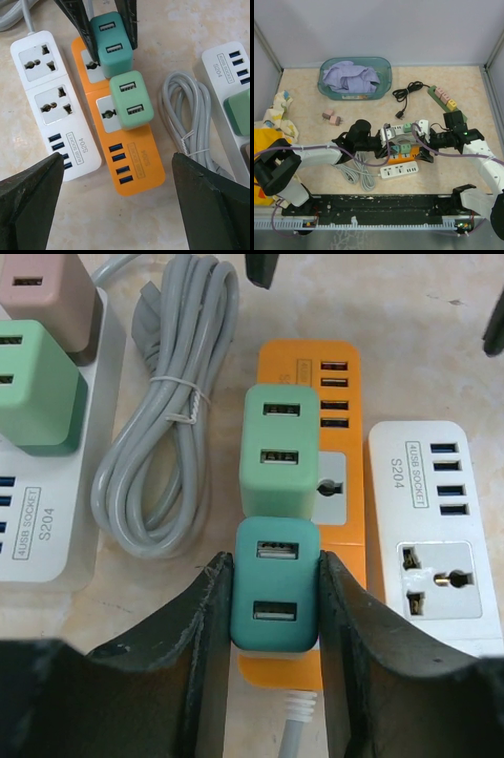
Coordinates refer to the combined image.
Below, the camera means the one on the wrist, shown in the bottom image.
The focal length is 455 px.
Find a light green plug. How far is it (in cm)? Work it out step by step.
Position in the image: (280, 447)
Edge pixels: (241, 449), (319, 453)
Span in pixels = √((319 - 241)² + (453 - 449)²) = 78 px
Real span ≈ 2.5 cm
Distance from the camera = focal length · real span / span in pixels = 455 · 2.5 / 78 = 14.6 cm
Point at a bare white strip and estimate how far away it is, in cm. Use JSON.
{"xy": [432, 527], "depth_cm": 20.2}
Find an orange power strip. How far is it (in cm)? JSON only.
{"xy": [286, 365], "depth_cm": 20.8}
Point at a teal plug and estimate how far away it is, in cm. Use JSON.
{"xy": [275, 584], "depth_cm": 13.0}
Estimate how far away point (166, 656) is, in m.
0.069
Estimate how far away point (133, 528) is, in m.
0.201
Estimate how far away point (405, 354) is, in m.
0.267
